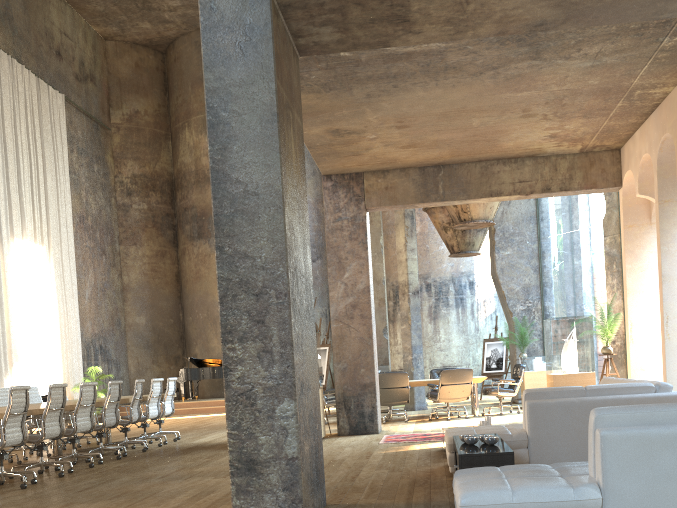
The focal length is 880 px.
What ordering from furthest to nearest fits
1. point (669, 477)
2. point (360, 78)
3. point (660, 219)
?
1. point (660, 219)
2. point (360, 78)
3. point (669, 477)

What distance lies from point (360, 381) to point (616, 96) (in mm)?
5218

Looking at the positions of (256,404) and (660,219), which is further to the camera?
(660,219)

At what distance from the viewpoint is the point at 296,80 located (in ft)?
21.2

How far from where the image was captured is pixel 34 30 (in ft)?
76.4

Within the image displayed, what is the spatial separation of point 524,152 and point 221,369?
14.8m

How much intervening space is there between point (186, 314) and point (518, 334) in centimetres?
1305

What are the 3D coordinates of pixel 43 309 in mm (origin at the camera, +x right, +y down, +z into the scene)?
(-7130, 1334, 21249)

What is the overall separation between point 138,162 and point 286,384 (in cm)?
2418

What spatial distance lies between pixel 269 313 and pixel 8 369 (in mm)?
15447

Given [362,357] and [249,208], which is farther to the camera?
[362,357]

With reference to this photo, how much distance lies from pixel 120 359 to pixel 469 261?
1097 centimetres

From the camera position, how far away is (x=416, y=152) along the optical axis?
12297mm

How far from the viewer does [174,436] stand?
15.0 metres

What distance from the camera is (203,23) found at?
5611mm

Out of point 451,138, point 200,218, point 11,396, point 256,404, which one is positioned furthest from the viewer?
point 200,218

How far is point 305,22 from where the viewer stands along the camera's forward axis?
19.9 feet

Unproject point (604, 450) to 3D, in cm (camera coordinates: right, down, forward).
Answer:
(128, 94, 414)

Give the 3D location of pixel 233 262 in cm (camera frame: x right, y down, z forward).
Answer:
(-64, 6, 542)

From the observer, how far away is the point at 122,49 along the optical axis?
94.3 feet

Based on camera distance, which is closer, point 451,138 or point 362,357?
point 451,138

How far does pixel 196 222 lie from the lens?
91.2ft

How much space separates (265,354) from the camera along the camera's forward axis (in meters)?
5.33
